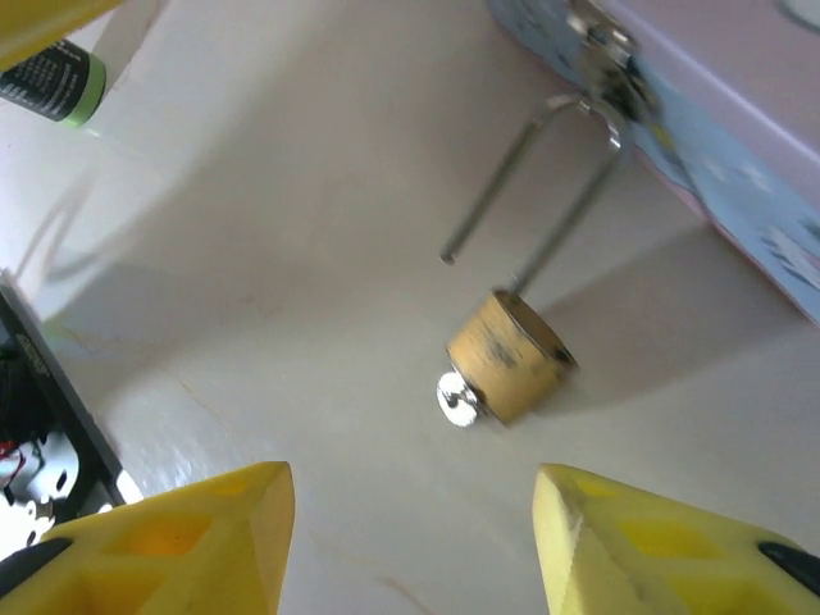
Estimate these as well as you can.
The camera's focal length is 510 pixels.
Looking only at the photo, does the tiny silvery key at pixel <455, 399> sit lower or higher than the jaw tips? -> The tiny silvery key at pixel <455, 399> is higher in the photo.
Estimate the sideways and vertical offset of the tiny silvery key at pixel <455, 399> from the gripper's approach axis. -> The gripper should go 0.013 m to the right and 0.023 m down.
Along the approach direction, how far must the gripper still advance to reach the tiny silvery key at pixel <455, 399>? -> About 0.058 m.
